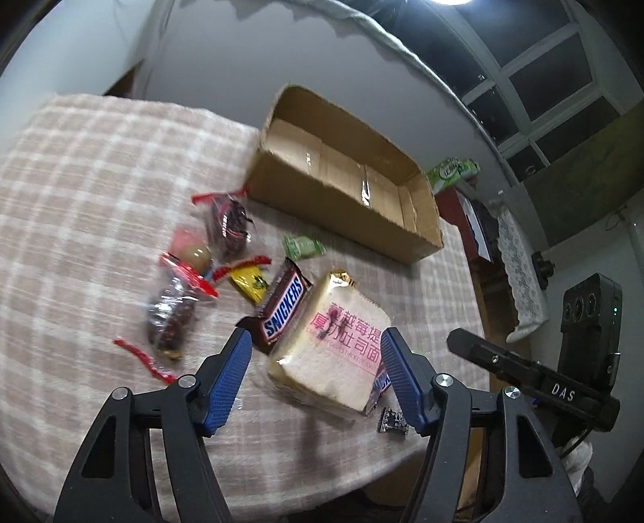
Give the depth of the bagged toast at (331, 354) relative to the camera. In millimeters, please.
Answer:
Maybe 180 mm.
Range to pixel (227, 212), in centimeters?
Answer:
18.5 cm or so.
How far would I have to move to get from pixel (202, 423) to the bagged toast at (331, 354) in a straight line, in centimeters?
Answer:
Roughly 13.2 cm in a straight line.
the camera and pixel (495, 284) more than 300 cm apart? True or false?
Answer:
false
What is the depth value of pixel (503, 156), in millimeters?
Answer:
1560 mm, roughly.
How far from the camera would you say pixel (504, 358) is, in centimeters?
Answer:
The depth is 11.8 cm.
